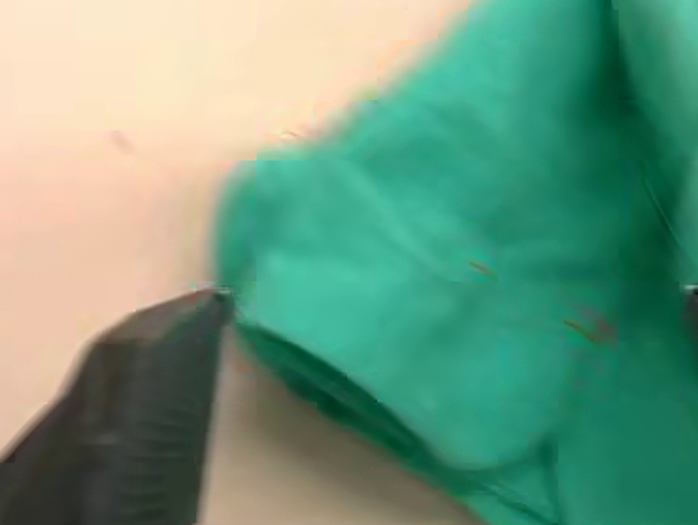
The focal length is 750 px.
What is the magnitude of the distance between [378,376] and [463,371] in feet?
0.063

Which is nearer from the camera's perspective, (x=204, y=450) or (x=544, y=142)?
(x=204, y=450)

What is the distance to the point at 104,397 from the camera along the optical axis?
0.231 ft

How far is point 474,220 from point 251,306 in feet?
0.157

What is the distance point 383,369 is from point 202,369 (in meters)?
0.041

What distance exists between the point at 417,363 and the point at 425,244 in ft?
0.073

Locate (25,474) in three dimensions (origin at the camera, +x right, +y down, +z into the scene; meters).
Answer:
(-0.028, 0.018, 0.065)

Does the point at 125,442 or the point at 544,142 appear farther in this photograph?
the point at 544,142

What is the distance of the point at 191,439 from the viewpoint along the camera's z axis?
8.7cm

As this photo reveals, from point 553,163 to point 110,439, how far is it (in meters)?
0.109

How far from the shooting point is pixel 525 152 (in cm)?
14.7

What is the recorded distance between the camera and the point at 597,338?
0.480ft

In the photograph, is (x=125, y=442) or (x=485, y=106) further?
(x=485, y=106)

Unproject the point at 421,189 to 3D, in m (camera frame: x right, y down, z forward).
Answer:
(0.014, -0.014, 0.140)

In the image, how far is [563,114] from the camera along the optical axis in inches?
5.90

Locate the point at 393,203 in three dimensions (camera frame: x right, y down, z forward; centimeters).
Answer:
(0.8, -1.1, 13.7)

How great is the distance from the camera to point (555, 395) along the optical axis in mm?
145

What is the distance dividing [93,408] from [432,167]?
3.48 inches

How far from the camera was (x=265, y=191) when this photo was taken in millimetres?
136

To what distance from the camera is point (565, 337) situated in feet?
0.476

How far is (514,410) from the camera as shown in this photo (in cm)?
14.2
